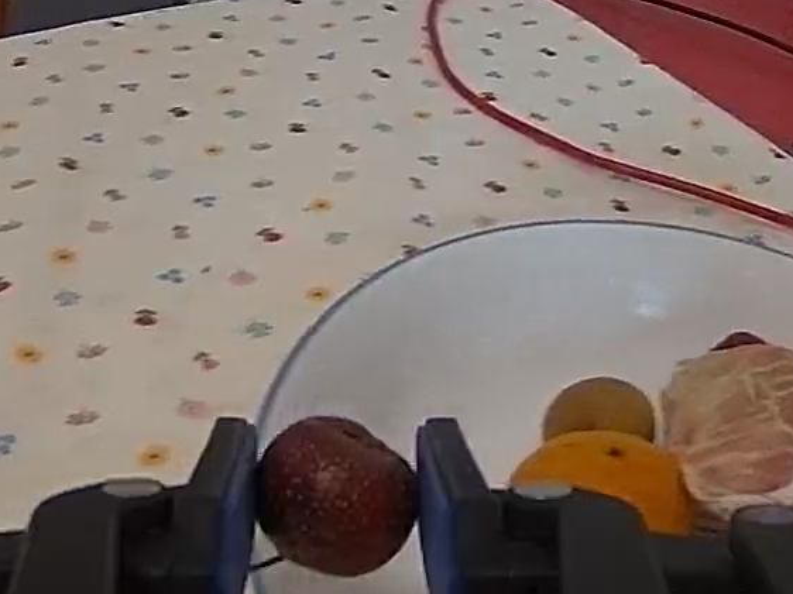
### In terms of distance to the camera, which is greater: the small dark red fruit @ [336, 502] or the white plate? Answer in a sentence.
Of the pair the small dark red fruit @ [336, 502] and the white plate, the one farther out is the white plate.

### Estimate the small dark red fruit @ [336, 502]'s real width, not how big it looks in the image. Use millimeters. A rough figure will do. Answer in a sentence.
Measured across, the small dark red fruit @ [336, 502] comes to 21mm.

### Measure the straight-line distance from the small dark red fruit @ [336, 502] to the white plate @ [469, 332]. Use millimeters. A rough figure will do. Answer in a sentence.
A string stretched from the small dark red fruit @ [336, 502] to the white plate @ [469, 332] would measure 151mm.

